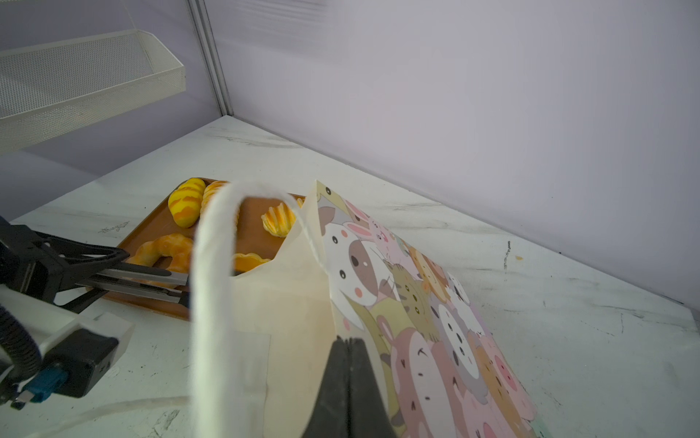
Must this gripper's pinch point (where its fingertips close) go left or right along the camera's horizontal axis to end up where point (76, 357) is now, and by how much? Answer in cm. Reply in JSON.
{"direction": "left", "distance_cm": 19.2}

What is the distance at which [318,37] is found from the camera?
51.3 cm

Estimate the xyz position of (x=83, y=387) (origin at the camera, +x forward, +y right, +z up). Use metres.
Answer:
(0.182, -0.195, -0.123)

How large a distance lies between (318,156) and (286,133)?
0.512ft

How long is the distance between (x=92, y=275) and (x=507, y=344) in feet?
1.679

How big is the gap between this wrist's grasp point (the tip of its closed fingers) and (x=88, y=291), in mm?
313

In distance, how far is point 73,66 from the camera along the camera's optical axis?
18.78 inches

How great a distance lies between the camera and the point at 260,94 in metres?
0.697

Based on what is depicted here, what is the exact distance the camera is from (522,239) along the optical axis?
484 millimetres

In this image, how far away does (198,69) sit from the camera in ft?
2.289

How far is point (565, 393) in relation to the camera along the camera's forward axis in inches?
12.50

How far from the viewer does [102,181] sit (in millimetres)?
549

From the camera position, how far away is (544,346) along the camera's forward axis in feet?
1.163

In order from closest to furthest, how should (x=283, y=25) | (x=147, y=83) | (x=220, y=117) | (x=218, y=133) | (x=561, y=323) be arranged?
(x=561, y=323)
(x=147, y=83)
(x=283, y=25)
(x=218, y=133)
(x=220, y=117)

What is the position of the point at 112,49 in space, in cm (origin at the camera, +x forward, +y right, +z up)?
(51.4, -49.0, 31.9)

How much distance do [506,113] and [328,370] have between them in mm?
478

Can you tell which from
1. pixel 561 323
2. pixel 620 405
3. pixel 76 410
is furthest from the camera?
pixel 561 323

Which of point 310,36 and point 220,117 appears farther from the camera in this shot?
point 220,117

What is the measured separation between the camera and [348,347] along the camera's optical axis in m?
0.091

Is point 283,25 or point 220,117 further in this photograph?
point 220,117

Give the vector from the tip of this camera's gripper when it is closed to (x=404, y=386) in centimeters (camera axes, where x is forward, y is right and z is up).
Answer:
(1.9, 2.9, -2.5)

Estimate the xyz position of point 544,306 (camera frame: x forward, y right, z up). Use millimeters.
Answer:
(396, 322, -143)

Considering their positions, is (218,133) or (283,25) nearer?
(283,25)

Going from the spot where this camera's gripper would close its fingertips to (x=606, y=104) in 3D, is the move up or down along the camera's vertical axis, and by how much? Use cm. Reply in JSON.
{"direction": "up", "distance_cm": 19.0}

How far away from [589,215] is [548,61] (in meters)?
0.262

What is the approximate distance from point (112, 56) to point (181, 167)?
0.792 ft

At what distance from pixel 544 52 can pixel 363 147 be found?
35.7 cm
